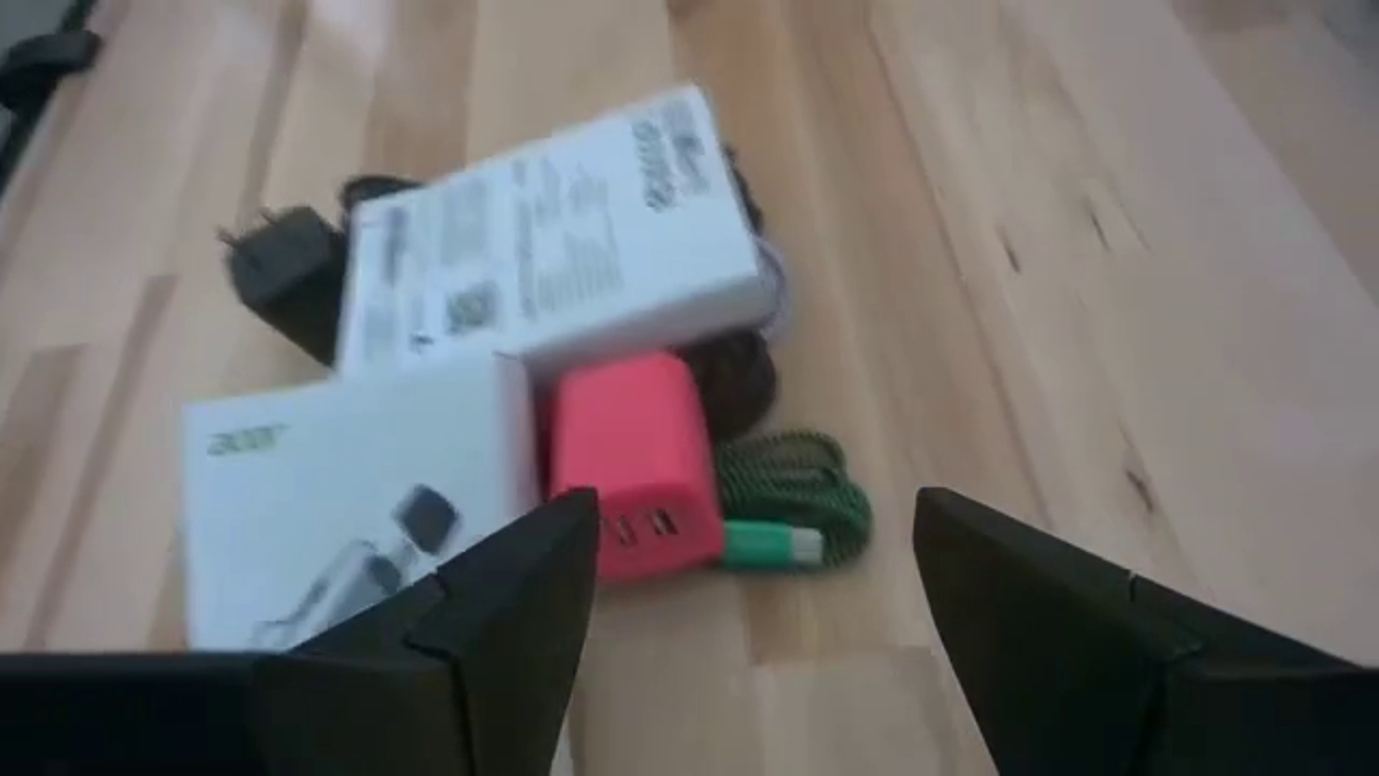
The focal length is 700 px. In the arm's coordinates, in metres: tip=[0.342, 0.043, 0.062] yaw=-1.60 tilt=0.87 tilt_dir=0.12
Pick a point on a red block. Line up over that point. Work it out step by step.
Red block: pixel (628, 494)
Spot straight below the gripper: (790, 609)
Offset right in the image ≈ -0.029 m
Offset up in the image ≈ 0.014 m
Image right, in the arm's axes = (cos(yaw), sin(yaw)) = (cos(-1.60), sin(-1.60)) = (-0.029, -1.000)
Image up, in the arm's axes = (-sin(yaw), cos(yaw)) = (1.000, -0.029)
Move = offset right * image right + offset up * image up = -0.029 * (-0.029, -1.000) + 0.014 * (1.000, -0.029) = (0.015, 0.029) m
New position = tip + move = (0.342, 0.043) + (0.015, 0.029) = (0.357, 0.072) m
Length of the move = sqrt(0.015^2 + 0.029^2) = 0.033 m
Already lined up (within 0.02 m)? 0.033 >= 0.02, so no
